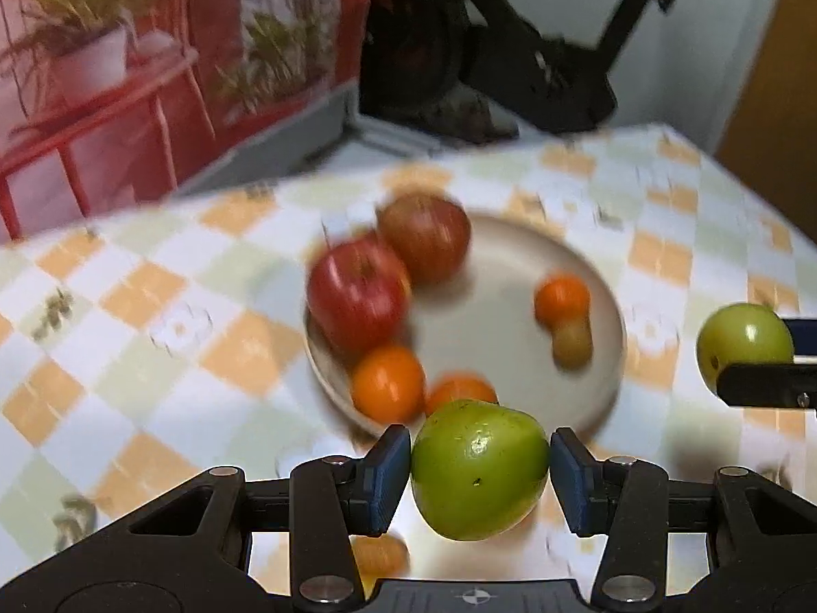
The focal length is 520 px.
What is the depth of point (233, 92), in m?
0.86
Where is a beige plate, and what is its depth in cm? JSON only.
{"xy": [502, 258], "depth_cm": 36.9}
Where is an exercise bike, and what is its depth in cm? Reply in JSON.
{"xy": [499, 56], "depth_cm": 116.0}
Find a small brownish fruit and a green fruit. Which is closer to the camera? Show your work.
Small brownish fruit: pixel (571, 340), depth ≈ 30.3 cm
Green fruit: pixel (478, 471), depth ≈ 13.8 cm
Depths: 13.8 < 30.3
Answer: green fruit
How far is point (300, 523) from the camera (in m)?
0.07
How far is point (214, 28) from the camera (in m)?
0.73
